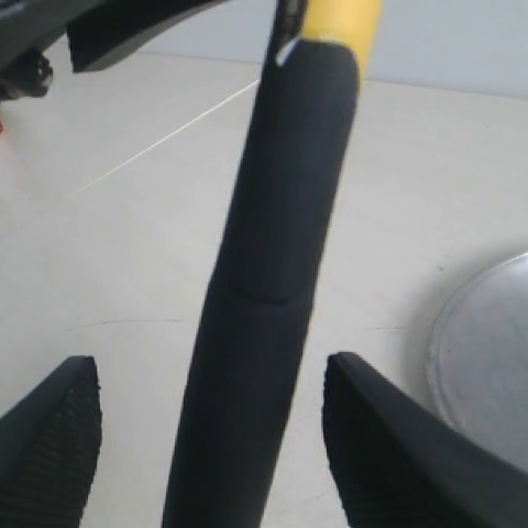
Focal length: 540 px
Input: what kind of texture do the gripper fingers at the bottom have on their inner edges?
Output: ridged
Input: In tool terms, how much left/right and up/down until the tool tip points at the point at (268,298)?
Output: 0.8 centimeters to the right, then 3.5 centimeters up.
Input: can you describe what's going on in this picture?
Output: a long black tube-shaped thing with a yellow part at the top runs down the middle of the view, between two dark gripper fingers. behind it is a pale, lightly scratched surface with a round silvery disc, maybe a plate or lid, at the right edge.
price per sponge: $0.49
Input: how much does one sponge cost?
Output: $0.49 each
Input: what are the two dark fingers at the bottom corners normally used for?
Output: they're for gripping and picking things up.
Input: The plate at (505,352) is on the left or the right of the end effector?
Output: Right.
